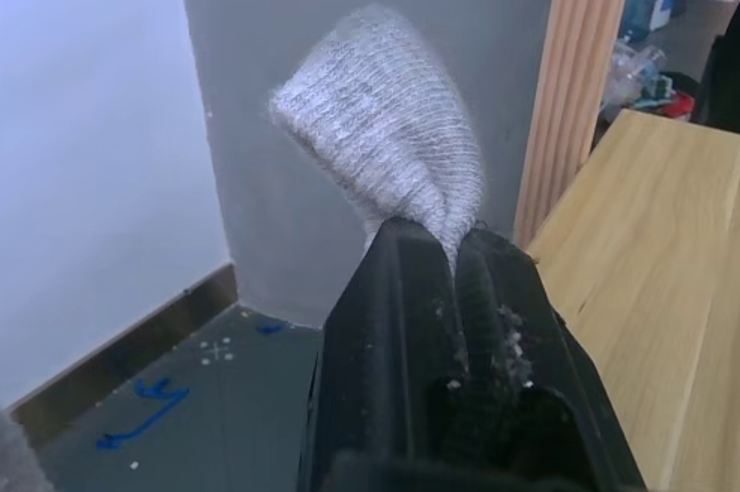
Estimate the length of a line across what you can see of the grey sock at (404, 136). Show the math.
Real size ≈ 2.6 cm
Opposite edges: (342, 188), (457, 94)
Size in the image = √((457 − 342)² + (188 − 94)²) = 149 px
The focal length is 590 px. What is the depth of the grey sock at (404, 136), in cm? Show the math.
Depth = focal length × real size / size in the image = 590 × 2.6 / 149 = 10.3 cm
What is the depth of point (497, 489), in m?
0.049
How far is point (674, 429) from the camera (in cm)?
24.3
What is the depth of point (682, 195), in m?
0.375
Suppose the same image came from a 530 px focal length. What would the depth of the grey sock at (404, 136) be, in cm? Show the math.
Depth = focal length × real size / size in the image = 530 × 2.6 / 149 = 9.2 cm
